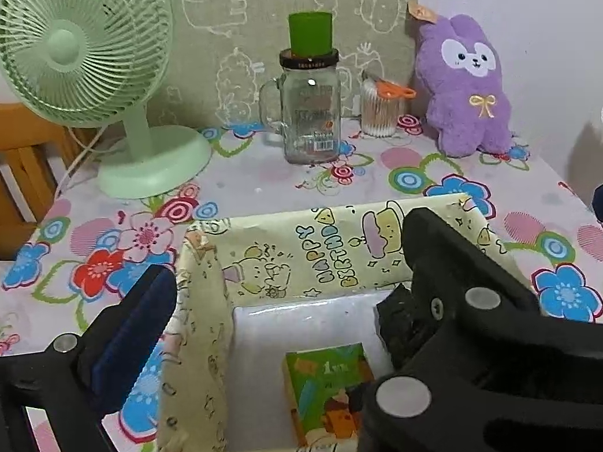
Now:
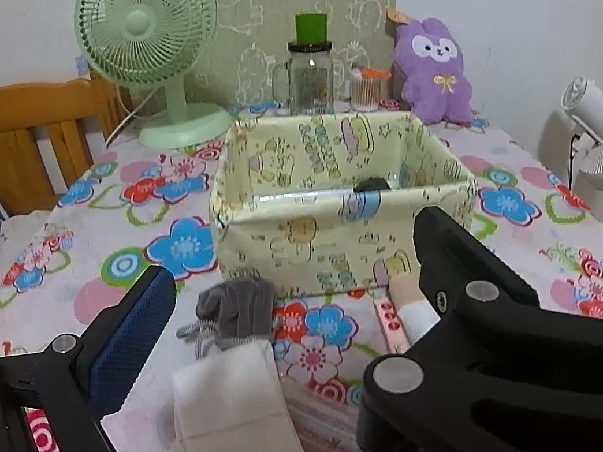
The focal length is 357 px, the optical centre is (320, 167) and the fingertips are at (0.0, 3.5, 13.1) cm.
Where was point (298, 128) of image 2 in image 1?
[295, 231]
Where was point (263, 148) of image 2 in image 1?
[243, 257]
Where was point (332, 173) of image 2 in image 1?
[346, 281]
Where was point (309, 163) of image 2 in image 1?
[313, 273]
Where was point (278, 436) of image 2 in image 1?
out of view
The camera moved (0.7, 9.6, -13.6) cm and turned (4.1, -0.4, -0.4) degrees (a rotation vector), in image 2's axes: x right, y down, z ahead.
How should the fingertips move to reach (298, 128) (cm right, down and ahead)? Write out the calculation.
Match in image 1: (295, 231)
Lens distortion: small
Without the rotation = (295, 231) rotated by (-4.1, 0.4, 0.4) degrees = (297, 258)
Parallax in y = 258 - 128 = 130 px
Pixels from centre = 258 - 167 = 91 px
Depth = (focal length · move down - pixels from centre · move ahead) / parallax = (357 · 9.6 - 91 · (-13.6)) / 130 = (3427.2 - (-1237.6)) / 130 = 4664.8 / 130 = 35.9 cm
Right of the camera = (x - centre x) · depth / focal length = (298 - 320) · 35.9 / 357 = -2.2 cm
Down from the camera = (y - centre y) · depth / focal length = (128 - 167) · 35.9 / 357 = -3.9 cm
Offset = (right, down, depth) - fingertips = (-2.2, -3.9, 35.9) - (0.0, 3.5, 13.1) = (-2.2, -7.4, 22.8) cm
Between the fingers? no
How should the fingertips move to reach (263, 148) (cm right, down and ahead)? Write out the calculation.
Match in image 1: (243, 257)
Lens distortion: small
Without the rotation = (243, 257) rotated by (-4.1, 0.4, 0.4) degrees = (243, 284)
Parallax in y = 284 - 148 = 136 px
Pixels from centre = 284 - 167 = 117 px
Depth = (focal length · move down - pixels from centre · move ahead) / parallax = (357 · 9.6 - 117 · (-13.6)) / 136 = (3427.2 - (-1591.2)) / 136 = 5018.4 / 136 = 36.9 cm
Right of the camera = (x - centre x) · depth / focal length = (263 - 320) · 36.9 / 357 = -5.9 cm
Down from the camera = (y - centre y) · depth / focal length = (148 - 167) · 36.9 / 357 = -2.0 cm
Offset = (right, down, depth) - fingertips = (-5.9, -2.0, 36.9) - (0.0, 3.5, 13.1) = (-5.9, -5.5, 23.8) cm
Between the fingers? no
